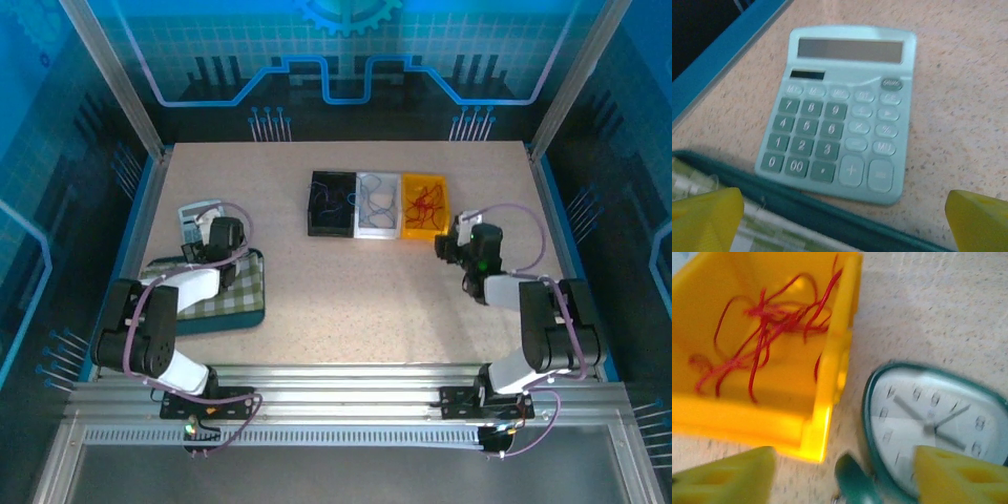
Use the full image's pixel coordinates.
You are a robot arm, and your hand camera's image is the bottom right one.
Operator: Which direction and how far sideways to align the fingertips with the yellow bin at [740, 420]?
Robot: Left: 6.3 cm.
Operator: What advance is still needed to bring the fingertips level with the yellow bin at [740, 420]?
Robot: 3.2 cm.
